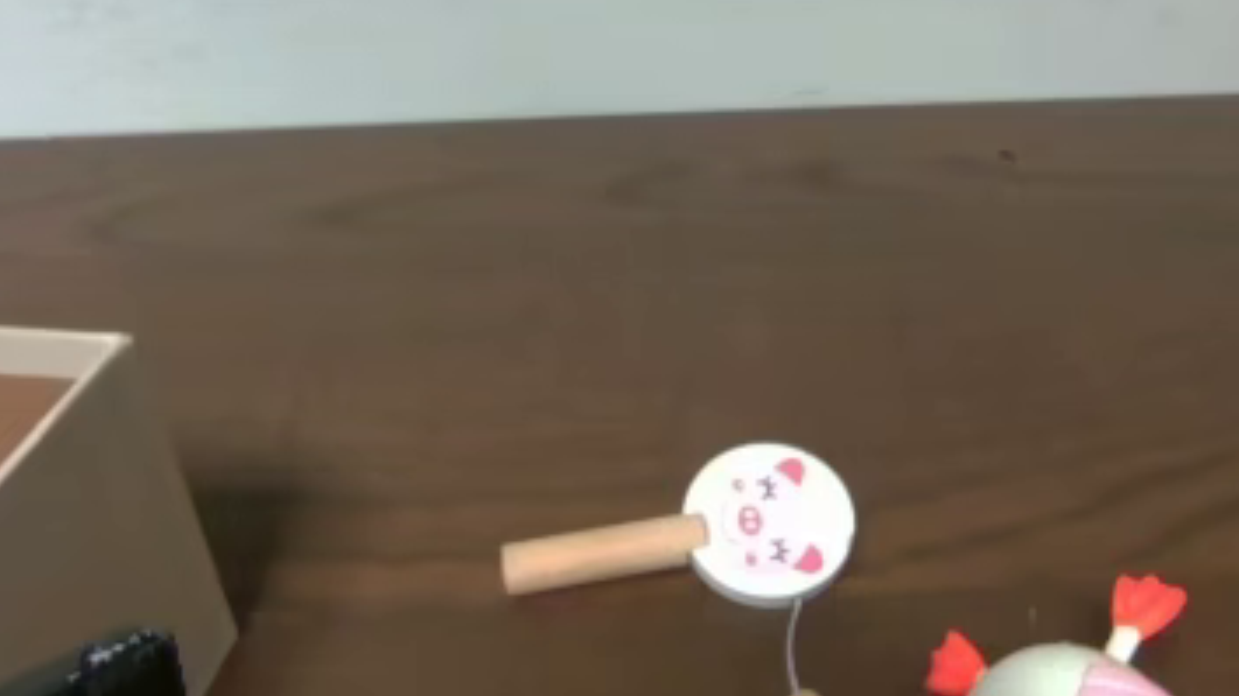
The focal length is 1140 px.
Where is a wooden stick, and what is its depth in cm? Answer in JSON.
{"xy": [614, 550], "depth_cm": 32.4}
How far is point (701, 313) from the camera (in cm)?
45.2
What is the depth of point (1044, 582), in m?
0.328
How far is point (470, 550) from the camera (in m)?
0.343
